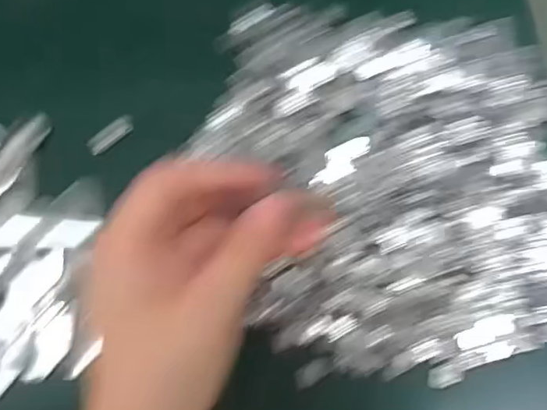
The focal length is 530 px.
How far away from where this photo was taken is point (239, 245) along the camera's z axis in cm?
21.6

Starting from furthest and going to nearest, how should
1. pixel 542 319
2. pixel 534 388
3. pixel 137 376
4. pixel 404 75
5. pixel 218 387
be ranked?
pixel 534 388 > pixel 404 75 > pixel 542 319 > pixel 218 387 > pixel 137 376

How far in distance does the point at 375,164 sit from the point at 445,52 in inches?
3.13

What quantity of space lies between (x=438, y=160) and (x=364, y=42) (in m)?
0.08

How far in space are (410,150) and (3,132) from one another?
9.17 inches

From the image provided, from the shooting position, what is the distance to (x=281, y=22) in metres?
0.32

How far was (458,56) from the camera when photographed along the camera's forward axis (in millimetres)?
299

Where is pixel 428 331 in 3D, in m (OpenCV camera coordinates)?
(0.088, 0.071, 0.282)

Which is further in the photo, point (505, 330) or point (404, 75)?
point (404, 75)

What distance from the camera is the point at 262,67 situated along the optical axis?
318 millimetres

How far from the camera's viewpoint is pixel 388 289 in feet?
0.94

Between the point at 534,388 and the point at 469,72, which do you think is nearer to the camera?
the point at 469,72

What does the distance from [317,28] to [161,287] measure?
0.600 ft

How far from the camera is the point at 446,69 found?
11.82 inches

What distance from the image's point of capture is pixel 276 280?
11.51 inches

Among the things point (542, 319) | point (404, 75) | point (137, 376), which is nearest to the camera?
point (137, 376)

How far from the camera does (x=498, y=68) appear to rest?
294mm

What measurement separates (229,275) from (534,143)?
0.19 m

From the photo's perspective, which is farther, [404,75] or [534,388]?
[534,388]

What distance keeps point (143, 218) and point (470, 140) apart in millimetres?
185

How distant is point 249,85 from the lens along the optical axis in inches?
12.51

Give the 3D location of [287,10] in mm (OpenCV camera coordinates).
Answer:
(11, -116, 320)

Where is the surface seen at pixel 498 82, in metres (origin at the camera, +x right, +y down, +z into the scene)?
(0.133, -0.073, 0.293)
